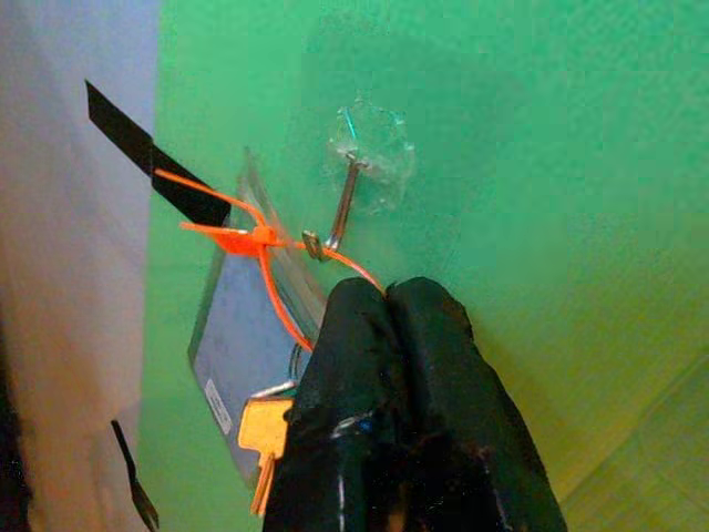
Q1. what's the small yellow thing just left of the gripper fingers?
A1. It looks like a key with a yellow head.

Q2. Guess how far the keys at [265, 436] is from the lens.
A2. 11.1 centimeters.

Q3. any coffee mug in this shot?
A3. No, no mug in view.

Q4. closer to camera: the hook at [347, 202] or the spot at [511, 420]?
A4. The spot at [511, 420].

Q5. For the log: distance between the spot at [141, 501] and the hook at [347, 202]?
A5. 27.2 centimeters.

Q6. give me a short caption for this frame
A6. Black gripper fingers next to an orange tie, a key and a metal hook against a green surface.

